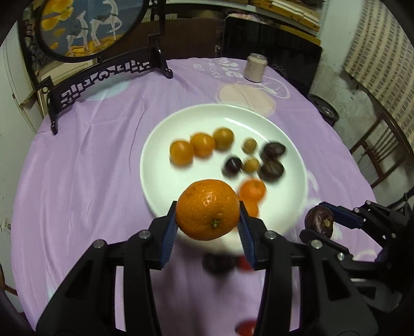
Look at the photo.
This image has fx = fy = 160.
The 3D distance between the orange located at column 209, row 210 and the white plate located at column 160, row 145 comes to 17.7 centimetres.
Measured across, the orange located at column 209, row 210 comes to 4.2 centimetres.
In this photo, of the orange located at column 209, row 210 and the white plate located at column 160, row 145, the one closer to the camera is the orange.
